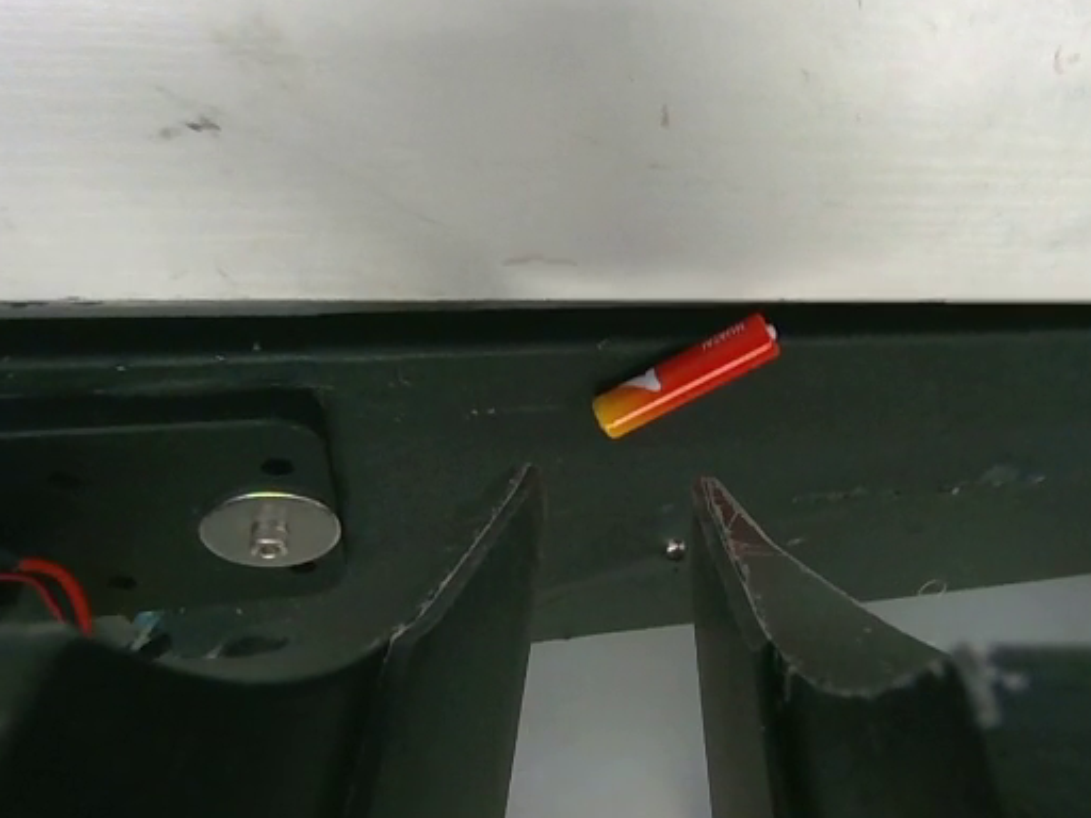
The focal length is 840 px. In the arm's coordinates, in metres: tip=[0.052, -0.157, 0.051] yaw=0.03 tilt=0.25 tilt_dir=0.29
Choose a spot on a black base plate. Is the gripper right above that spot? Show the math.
Black base plate: at (1030, 450)
Going straight down, the gripper lands at: (571, 331)
Error right in the image: about 0.134 m
Error up in the image: about -0.073 m
Image right, in the arm's axes = (cos(yaw), sin(yaw)) = (cos(0.03), sin(0.03)) = (1.000, 0.030)
Image up, in the arm's axes = (-sin(yaw), cos(yaw)) = (-0.030, 1.000)
Move = error right * image right + error up * image up = 0.134 * (1.000, 0.030) + (-0.073) * (-0.030, 1.000) = (0.136, -0.069) m
Target = tip + move = (0.052, -0.157) + (0.136, -0.069) = (0.188, -0.226) m
Distance to move = sqrt(0.136^2 + (-0.069)^2) = 0.153 m
Lined up (within 0.02 m)? 0.153 >= 0.02, so no
